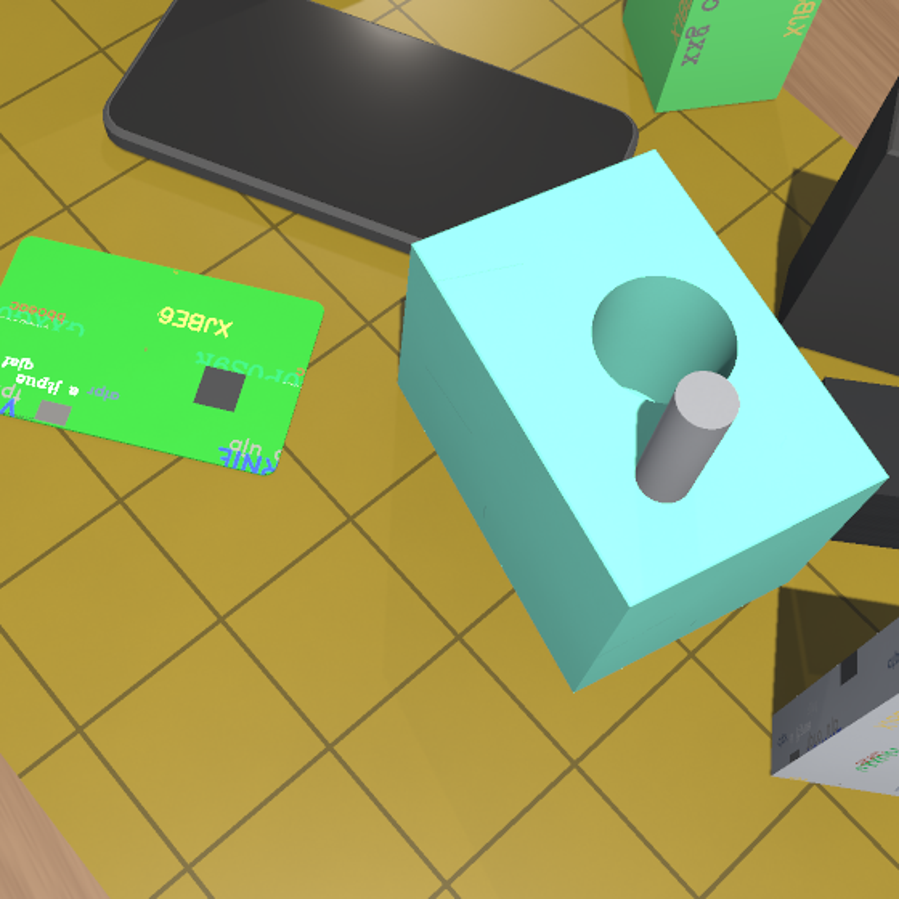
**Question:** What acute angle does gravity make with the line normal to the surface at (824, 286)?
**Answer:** 90 deg

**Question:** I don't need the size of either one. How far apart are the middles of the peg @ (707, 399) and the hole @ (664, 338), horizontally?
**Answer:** 33 mm

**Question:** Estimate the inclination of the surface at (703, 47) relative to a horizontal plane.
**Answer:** 90 deg

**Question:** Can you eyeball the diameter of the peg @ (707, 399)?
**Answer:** 12 mm

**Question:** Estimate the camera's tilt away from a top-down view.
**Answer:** 26 deg

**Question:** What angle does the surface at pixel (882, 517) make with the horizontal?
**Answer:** 90 deg

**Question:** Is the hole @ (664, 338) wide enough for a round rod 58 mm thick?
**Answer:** no

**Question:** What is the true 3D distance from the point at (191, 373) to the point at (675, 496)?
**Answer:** 142 mm

